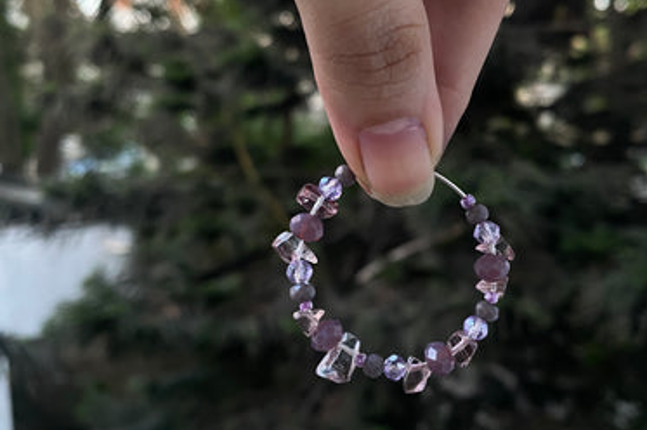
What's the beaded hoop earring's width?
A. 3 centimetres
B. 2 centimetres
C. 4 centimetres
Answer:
C
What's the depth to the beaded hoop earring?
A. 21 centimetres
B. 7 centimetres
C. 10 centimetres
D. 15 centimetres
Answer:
A
